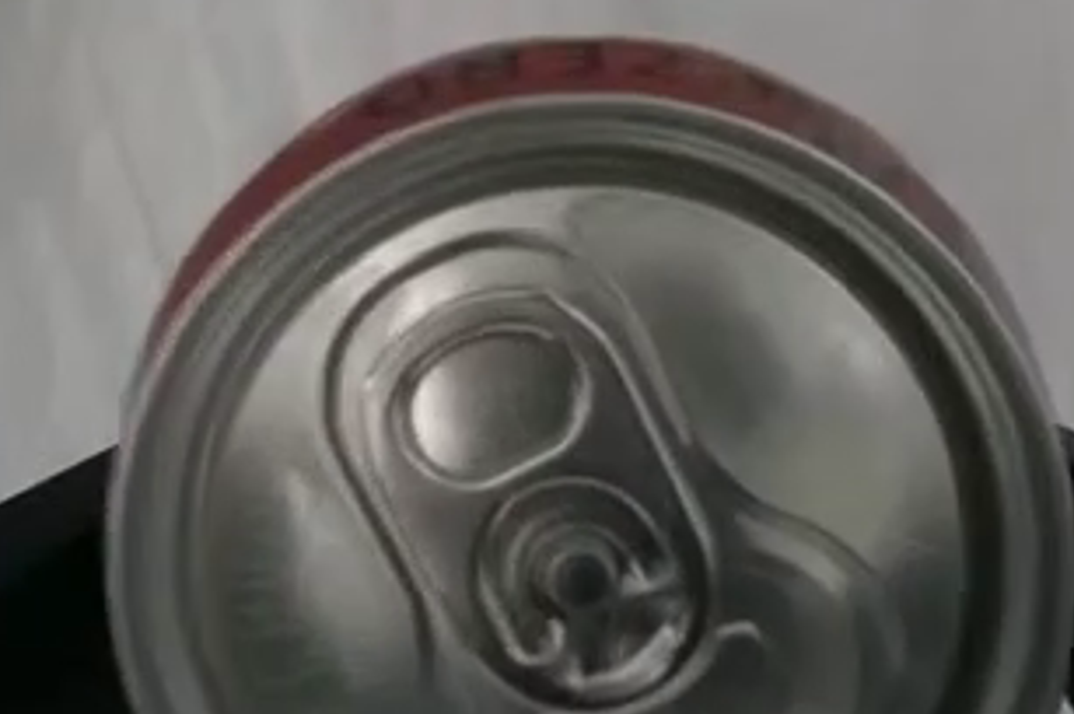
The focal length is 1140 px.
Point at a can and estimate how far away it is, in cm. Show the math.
Location: (589, 533)
Edge pixels: (116, 471), (1060, 465)
Size in pixels = √((1060 − 116)² + (471 − 465)²) = 944 px
True size ≈ 6.1 cm
Depth = focal length × true size / size in pixels = 1140 × 6.1 / 944 = 7.4 cm
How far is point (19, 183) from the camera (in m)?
0.19
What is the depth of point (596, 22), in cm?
18.3
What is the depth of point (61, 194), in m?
0.19
